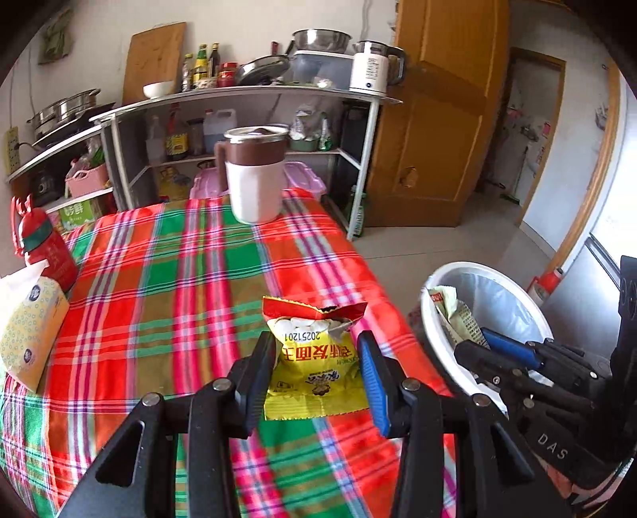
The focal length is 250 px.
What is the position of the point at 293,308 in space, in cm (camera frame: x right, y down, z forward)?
(-1.0, 1.6, 11.6)

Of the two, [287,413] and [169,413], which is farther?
[287,413]

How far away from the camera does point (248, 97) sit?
95.4 cm

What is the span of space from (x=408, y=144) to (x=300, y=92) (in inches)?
23.08

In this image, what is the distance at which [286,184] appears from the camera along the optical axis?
92.3 cm

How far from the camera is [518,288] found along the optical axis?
0.306 metres

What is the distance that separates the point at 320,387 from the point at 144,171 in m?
1.256

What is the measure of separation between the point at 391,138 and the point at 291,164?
1.659 ft

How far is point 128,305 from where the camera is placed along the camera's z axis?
219mm

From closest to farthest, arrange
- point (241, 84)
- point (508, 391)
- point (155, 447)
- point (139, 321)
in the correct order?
1. point (155, 447)
2. point (508, 391)
3. point (139, 321)
4. point (241, 84)

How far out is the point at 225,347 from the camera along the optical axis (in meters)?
0.205

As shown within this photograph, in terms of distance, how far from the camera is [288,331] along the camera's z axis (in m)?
0.106

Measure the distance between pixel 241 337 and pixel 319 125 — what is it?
1138 millimetres

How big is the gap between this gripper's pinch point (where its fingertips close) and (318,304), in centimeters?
12.3

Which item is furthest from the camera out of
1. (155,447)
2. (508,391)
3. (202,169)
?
(202,169)

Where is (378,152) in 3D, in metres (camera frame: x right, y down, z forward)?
(0.303, -0.584, 1.052)

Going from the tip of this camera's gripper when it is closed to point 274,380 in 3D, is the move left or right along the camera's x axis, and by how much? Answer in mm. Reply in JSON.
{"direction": "left", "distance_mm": 18}

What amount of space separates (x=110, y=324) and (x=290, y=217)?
29.5 centimetres

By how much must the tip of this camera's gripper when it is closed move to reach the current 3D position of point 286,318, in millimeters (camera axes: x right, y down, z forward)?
(-13, -14, -16)

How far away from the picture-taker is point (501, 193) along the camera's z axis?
2.380 m

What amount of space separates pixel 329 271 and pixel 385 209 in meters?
1.115

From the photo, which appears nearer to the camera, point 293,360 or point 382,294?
point 293,360

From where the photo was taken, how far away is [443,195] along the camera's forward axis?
1.299m

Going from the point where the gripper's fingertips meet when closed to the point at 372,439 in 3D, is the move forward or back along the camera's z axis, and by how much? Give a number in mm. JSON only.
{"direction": "forward", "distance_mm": 27}

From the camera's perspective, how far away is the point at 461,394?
0.655ft

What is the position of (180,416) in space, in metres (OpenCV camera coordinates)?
(-0.046, 0.049, 0.064)
